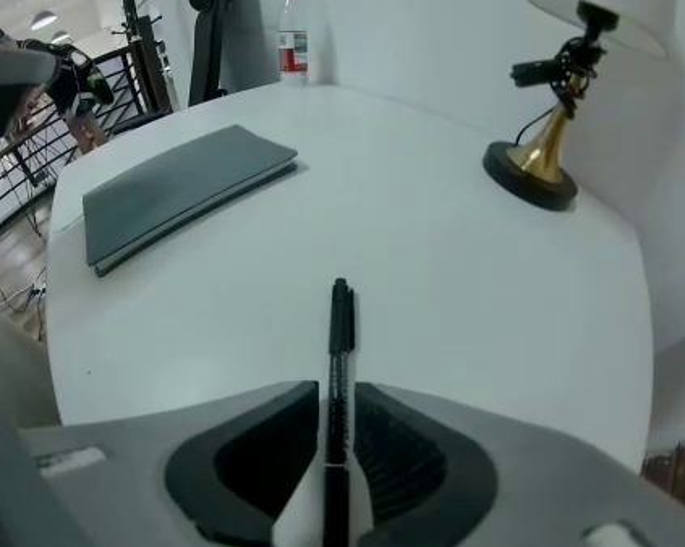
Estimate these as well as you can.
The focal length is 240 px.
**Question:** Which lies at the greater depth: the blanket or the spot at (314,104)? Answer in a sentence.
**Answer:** I don't see the blanket anywhere in the frame.

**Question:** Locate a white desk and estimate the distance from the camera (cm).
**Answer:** (467,280), 17.0 cm

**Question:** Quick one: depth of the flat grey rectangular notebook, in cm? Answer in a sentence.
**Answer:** The flat grey rectangular notebook is at a depth of 20.4 cm.

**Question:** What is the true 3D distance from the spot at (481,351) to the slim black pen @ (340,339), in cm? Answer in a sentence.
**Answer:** The direct distance between the spot at (481,351) and the slim black pen @ (340,339) works out to 8.8 cm.

